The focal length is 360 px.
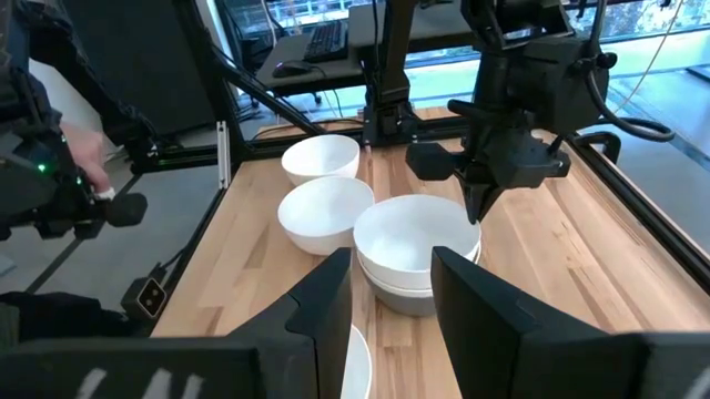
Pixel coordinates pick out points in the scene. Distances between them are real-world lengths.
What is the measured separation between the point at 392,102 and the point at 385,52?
0.136 metres

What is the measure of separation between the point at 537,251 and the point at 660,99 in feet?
10.419

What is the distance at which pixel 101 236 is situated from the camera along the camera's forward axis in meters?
2.177

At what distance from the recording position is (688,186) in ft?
6.290

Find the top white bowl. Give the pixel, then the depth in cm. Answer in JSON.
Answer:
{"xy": [416, 235], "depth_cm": 50.5}

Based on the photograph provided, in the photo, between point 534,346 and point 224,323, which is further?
point 224,323

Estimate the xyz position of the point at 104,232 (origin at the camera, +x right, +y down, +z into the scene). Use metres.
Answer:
(-1.580, 0.205, 2.206)

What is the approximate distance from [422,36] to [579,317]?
923 mm

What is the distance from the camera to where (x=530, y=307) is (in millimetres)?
67

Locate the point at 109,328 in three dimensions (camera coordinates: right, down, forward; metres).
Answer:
(-0.604, 0.313, 0.858)

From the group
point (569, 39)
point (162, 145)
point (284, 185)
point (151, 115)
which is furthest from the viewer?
point (151, 115)

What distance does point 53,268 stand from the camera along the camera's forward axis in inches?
77.73

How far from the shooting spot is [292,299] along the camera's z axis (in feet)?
0.234

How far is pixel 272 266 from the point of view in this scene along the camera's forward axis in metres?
0.575

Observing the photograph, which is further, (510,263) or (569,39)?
(510,263)

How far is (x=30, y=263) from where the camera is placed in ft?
6.718

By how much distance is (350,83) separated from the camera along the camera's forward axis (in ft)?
3.817

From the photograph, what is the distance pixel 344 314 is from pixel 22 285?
2583 mm
